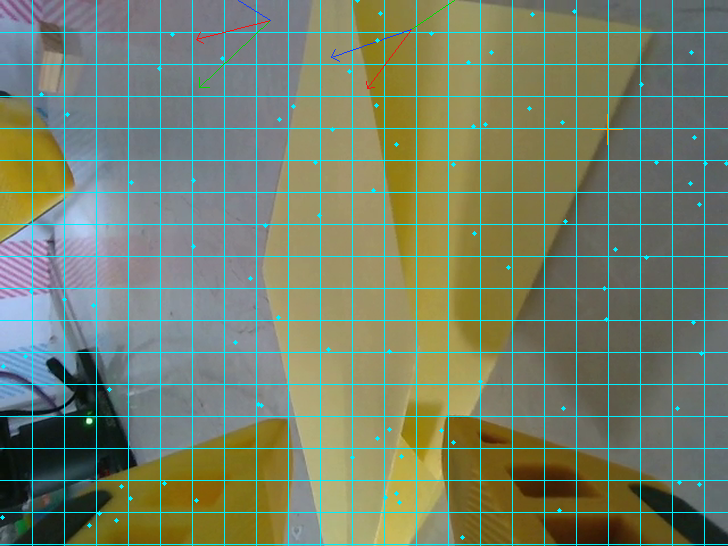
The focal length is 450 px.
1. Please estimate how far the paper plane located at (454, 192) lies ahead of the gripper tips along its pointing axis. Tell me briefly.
Close to 1.2 inches.
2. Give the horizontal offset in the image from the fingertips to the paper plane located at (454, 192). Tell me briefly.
Maybe 0.8 inches to the right.
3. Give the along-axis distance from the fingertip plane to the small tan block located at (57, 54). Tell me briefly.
14.0 inches more.
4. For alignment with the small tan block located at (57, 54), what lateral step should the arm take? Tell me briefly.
About 10.3 inches to the left.
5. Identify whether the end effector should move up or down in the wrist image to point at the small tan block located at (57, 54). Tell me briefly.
Needs to go up.
